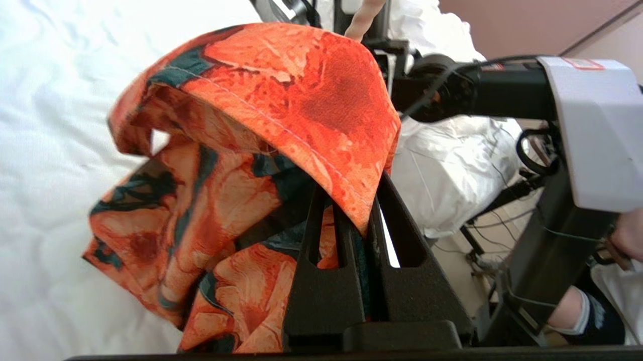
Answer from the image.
The camera is separated from the spot at pixel 199,23 by 0.658 m.
From the lens, the spot at pixel 31,49 is about 0.437 m away.
For the spot at pixel 117,325 versus the spot at pixel 104,152, closer to the camera is the spot at pixel 117,325.
From where the picture was taken, the spot at pixel 583,327 is about 1.088 m away.
The range from the camera to the spot at pixel 54,281 is 0.338 m.
The direct distance between the spot at pixel 583,327 and the spot at pixel 117,325 works out to 1.370 m.
The actual distance between the spot at pixel 104,152 and the spot at pixel 54,281 is close to 0.167 m.
In this image, the depth of the spot at pixel 476,288 is roughly 1.819 m.
